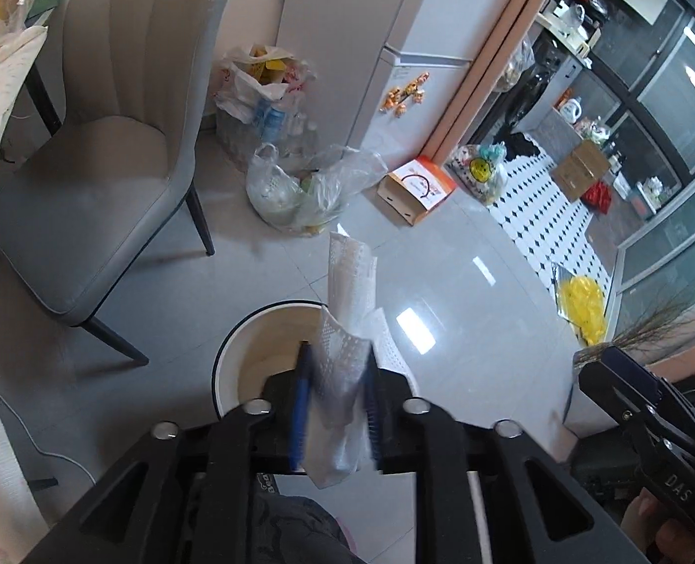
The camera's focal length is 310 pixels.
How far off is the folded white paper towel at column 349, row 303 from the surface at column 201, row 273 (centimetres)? 82.3
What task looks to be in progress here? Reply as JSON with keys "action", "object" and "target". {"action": "drop into bin", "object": "white paper towel", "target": "round trash bin"}
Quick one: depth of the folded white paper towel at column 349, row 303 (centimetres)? 10.7
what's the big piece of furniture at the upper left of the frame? It's a grey padded chair with dark legs.
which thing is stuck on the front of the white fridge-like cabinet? An orange and gold decoration is on the front of the white cabinet.
